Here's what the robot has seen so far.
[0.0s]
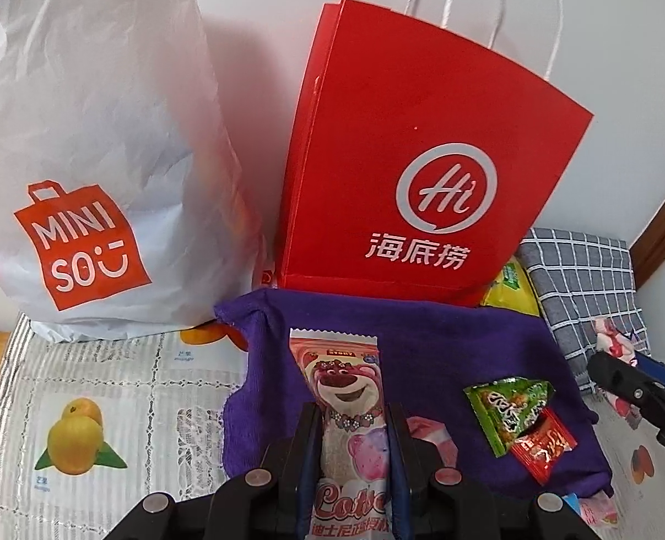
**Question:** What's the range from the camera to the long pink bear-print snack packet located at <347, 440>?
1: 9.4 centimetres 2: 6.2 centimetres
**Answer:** 1

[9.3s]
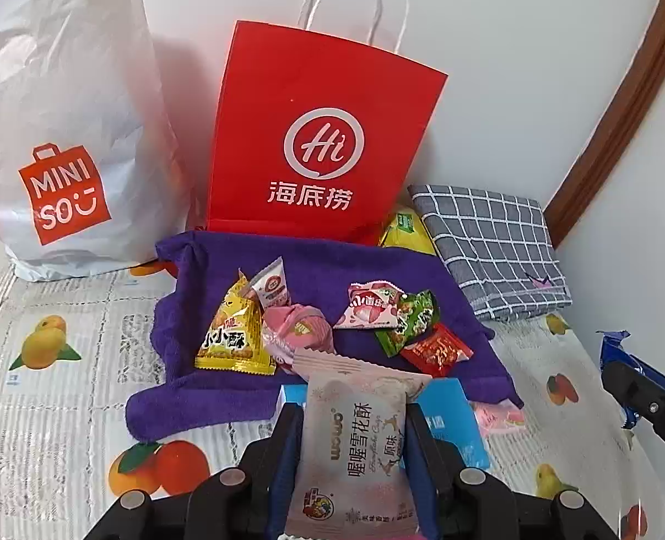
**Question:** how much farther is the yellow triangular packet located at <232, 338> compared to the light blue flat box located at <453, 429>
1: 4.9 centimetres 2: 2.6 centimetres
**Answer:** 1

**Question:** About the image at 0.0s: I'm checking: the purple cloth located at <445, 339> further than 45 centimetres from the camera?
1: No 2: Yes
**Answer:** 1

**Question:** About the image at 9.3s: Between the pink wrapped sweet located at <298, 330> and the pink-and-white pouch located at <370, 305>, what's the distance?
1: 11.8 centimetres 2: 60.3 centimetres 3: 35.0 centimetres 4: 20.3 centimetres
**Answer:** 1

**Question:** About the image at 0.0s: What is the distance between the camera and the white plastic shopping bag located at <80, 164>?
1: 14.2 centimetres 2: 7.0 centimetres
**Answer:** 1

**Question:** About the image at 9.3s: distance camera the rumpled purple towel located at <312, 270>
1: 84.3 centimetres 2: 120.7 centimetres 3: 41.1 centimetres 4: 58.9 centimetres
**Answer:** 3

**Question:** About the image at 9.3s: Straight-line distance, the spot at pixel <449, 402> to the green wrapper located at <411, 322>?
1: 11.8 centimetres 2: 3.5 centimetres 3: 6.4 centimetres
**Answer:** 1

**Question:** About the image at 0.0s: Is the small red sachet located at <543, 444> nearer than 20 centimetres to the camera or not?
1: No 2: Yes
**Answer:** 1

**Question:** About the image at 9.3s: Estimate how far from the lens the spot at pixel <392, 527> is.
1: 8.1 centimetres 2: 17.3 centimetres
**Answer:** 1

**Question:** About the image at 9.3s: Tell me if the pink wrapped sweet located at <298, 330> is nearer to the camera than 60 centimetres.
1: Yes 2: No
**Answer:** 1

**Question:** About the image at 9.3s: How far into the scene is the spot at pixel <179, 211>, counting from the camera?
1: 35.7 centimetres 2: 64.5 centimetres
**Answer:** 1

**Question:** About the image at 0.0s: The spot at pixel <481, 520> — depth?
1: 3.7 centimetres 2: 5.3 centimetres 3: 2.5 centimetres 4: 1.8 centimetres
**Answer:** 2

